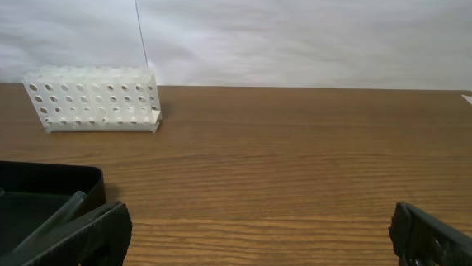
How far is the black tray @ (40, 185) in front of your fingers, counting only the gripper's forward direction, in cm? 18.6 cm
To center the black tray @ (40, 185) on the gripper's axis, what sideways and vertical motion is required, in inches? Left 10.9 in, down 5.5 in
